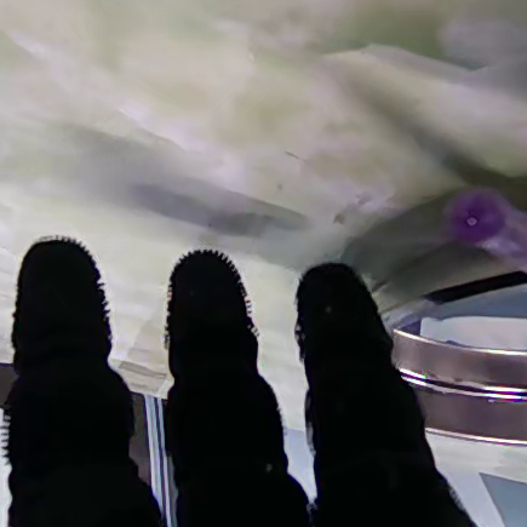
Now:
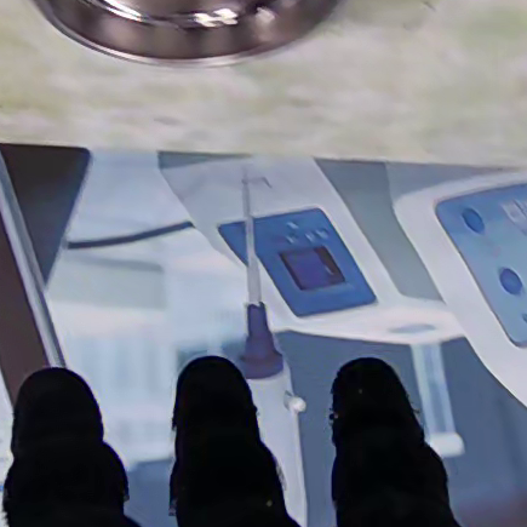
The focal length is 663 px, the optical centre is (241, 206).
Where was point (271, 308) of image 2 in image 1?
out of view
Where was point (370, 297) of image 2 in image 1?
out of view
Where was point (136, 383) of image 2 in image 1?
out of view
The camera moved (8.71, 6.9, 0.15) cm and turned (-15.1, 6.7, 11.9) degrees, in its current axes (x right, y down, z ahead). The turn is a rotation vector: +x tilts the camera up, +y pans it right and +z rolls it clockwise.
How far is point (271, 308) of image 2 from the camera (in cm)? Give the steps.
In image 1: out of view, so can't triangulate
Depth by eye ≈ 56.7 cm
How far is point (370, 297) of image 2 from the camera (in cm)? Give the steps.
In image 1: out of view, so can't triangulate
Depth by eye ≈ 60.0 cm
